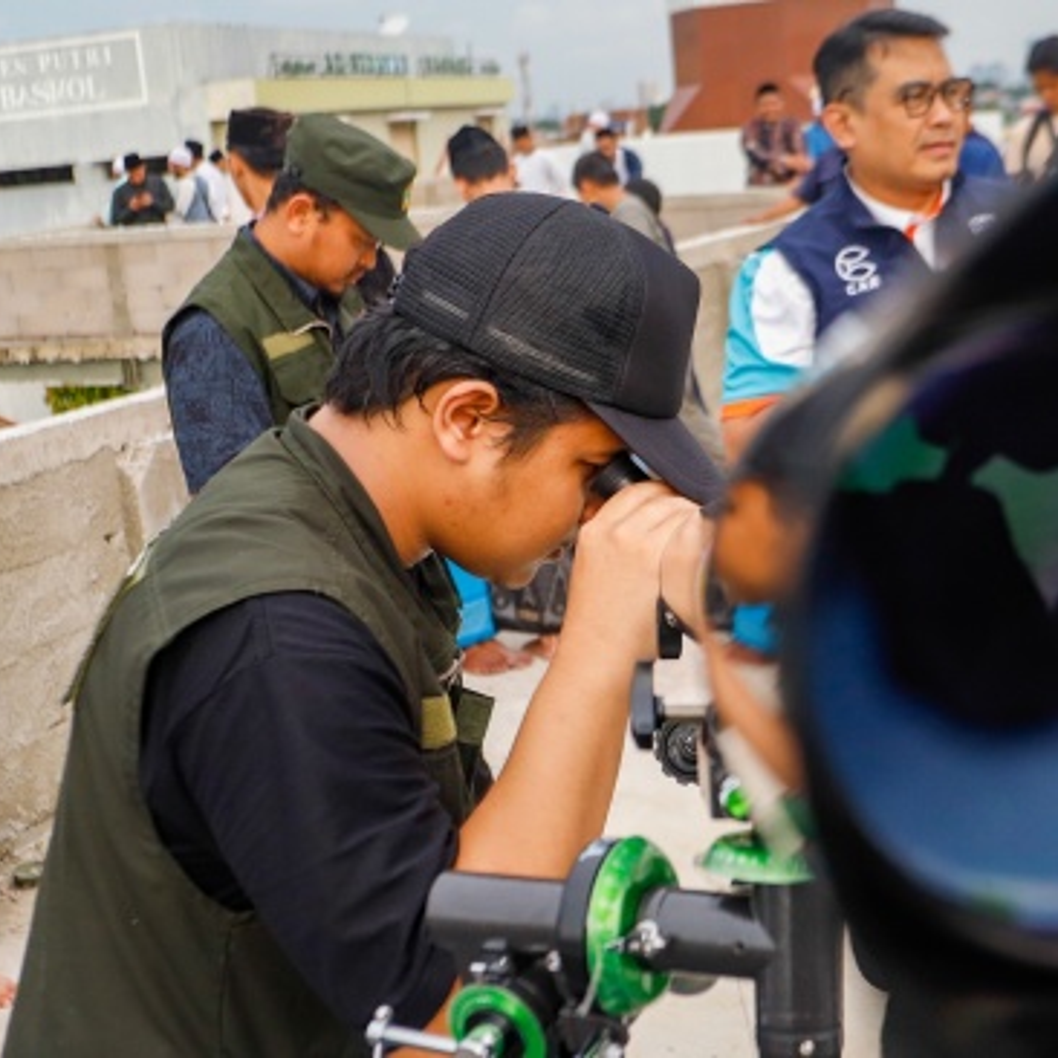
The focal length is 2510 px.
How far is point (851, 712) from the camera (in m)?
1.227
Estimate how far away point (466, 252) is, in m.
2.125
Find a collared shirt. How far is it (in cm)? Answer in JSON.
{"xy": [221, 385], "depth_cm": 350.4}
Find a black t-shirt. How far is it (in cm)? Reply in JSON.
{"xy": [302, 796], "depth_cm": 181.7}
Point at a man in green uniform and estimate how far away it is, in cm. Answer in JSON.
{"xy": [281, 293], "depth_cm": 366.0}
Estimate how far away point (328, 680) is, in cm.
186.2
